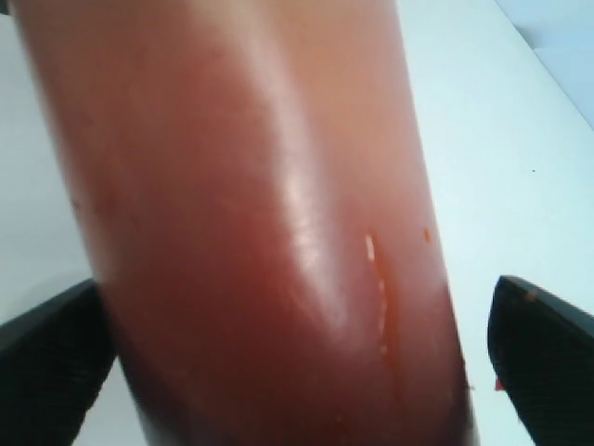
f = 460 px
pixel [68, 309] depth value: 3.5 in.
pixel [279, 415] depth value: 2.9 in.
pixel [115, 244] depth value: 3.0 in.
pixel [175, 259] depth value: 2.8 in.
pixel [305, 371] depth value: 2.9 in.
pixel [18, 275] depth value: 9.2 in.
